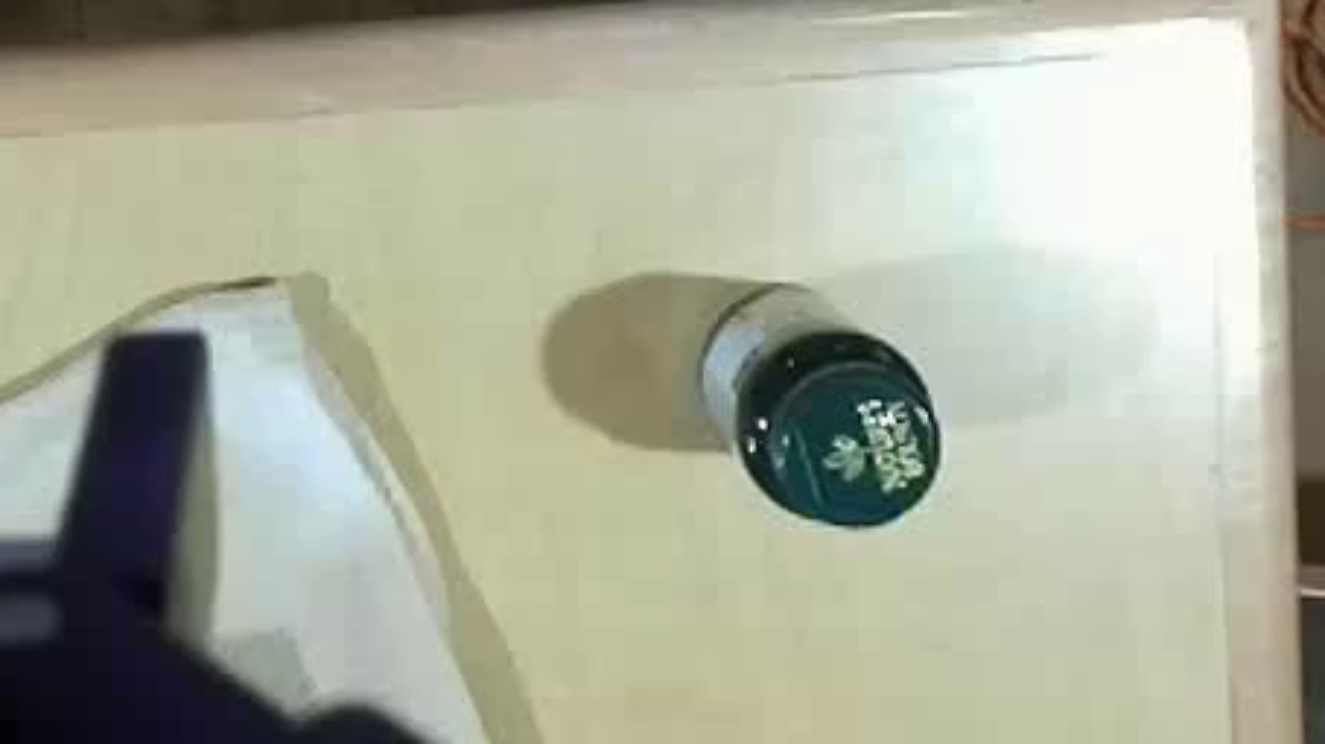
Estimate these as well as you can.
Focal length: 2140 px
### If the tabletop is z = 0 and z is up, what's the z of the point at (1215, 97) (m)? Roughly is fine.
0.00 m

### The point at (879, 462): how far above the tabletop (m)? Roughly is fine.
0.08 m

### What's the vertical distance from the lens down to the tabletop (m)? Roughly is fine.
0.61 m

